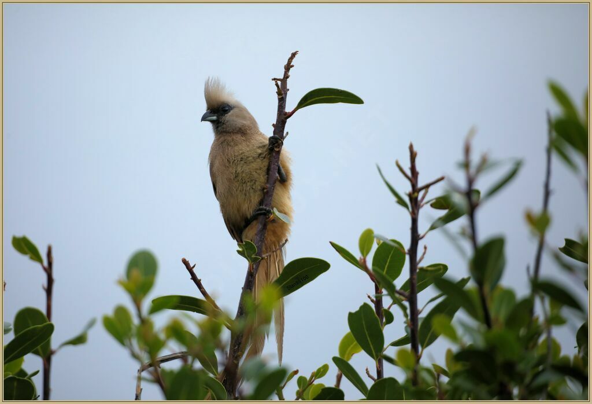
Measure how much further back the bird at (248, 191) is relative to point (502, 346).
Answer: ~491 millimetres
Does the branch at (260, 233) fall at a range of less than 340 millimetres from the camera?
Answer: no
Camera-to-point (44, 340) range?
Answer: ~632 millimetres
